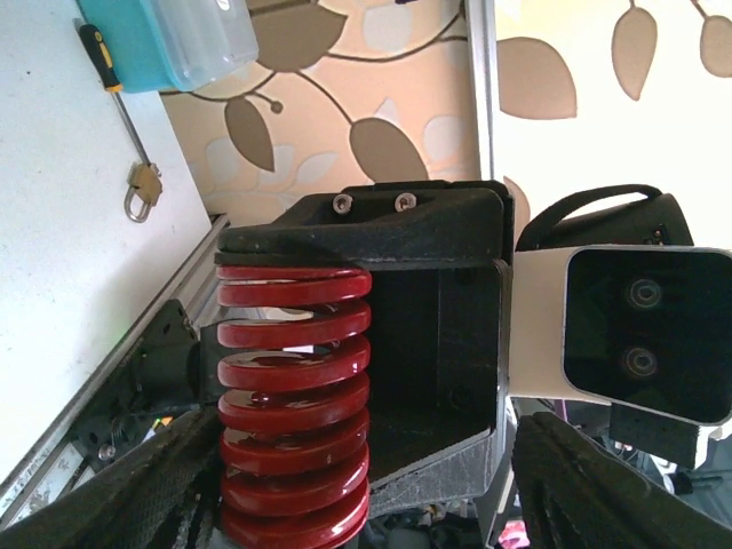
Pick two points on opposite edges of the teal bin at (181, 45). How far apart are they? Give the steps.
True size ≈ 16.3 cm
Opposite edges: (108, 46), (256, 46)
Size in pixels = 256 − 108 = 148 px
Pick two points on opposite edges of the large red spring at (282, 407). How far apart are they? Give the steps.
True size ≈ 2.6 cm
Opposite edges: (219, 407), (365, 407)
Size in pixels = 365 − 219 = 146 px
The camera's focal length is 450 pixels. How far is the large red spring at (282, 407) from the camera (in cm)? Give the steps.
Distance = focal length × true size / size in pixels = 450 × 2.6 / 146 = 8.0 cm
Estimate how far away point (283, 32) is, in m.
0.573
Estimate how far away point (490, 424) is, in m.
0.115
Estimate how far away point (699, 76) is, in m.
0.571
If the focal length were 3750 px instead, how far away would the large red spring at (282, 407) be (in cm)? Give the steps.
Distance = focal length × true size / size in pixels = 3750 × 2.6 / 146 = 66.8 cm
